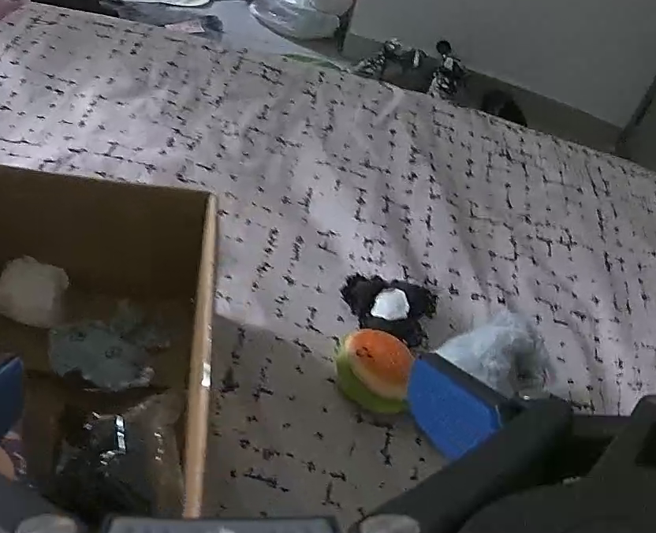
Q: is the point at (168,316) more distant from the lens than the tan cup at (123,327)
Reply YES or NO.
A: I don't see a tan cup.
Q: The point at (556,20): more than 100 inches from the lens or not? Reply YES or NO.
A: NO
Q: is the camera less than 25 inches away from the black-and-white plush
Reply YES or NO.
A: YES
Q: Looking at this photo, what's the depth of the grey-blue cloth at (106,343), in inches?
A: 11.6 inches
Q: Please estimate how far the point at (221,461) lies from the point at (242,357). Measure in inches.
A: 2.8 inches
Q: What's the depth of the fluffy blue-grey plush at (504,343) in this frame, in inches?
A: 13.1 inches
